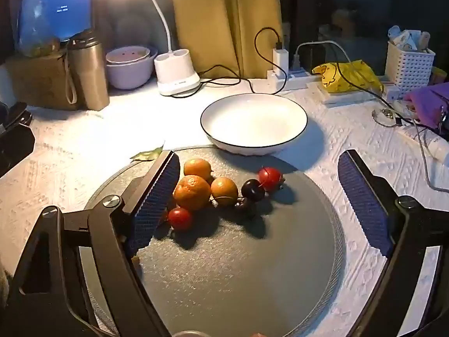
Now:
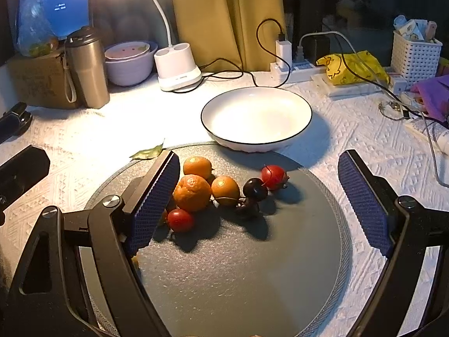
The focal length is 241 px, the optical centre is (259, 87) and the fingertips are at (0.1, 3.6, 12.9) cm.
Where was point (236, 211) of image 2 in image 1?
[234, 210]
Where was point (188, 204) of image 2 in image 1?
[188, 203]
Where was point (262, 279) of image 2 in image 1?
[259, 275]
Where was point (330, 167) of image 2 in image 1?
[324, 170]
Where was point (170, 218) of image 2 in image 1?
[171, 217]
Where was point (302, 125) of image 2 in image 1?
[297, 130]
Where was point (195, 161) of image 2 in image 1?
[194, 162]
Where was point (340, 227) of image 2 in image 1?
[334, 227]
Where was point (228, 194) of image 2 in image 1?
[227, 194]
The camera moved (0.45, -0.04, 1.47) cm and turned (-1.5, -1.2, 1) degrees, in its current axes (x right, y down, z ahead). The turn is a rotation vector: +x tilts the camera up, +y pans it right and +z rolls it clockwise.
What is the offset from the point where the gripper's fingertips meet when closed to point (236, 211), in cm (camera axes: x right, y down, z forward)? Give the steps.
Match in image 1: (234, 210)
Lens distortion: too large to triangulate
Estimated depth: about 22.8 cm
Right of the camera: about -2.4 cm
Down from the camera: about 13.0 cm
Offset = (right, down, depth) - fingertips = (-2.4, 13.0, 22.8) - (0.1, 3.6, 12.9) = (-2.5, 9.4, 9.9) cm
Would the fingertips close on that exact spot? no
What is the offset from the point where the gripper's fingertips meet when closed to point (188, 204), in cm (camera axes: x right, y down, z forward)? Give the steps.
Match in image 1: (188, 203)
Lens distortion: too large to triangulate
Estimated depth: about 22.6 cm
Right of the camera: about -7.5 cm
Down from the camera: about 12.5 cm
Offset = (right, down, depth) - fingertips = (-7.5, 12.5, 22.6) - (0.1, 3.6, 12.9) = (-7.6, 8.9, 9.7) cm
Would the fingertips close on that exact spot? no
